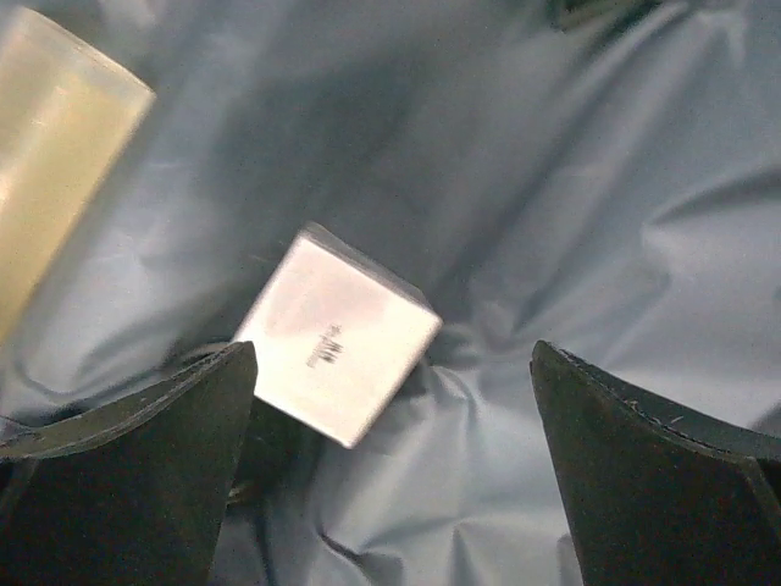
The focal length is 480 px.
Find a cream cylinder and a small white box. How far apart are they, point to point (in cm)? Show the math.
Cream cylinder: pixel (55, 159), depth ≈ 16.4 cm
Small white box: pixel (336, 336), depth ≈ 16.2 cm
Offset across the image ≈ 11.6 cm
Depth offset = 16.4 - 16.2 = 0.2 cm
Distance = √(offset across the image² + depth offset²) = √(11.6² + 0.2²) = 11.6 cm
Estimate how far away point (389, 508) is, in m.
0.204
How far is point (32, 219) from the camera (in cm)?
16.9
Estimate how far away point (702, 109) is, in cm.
18.0
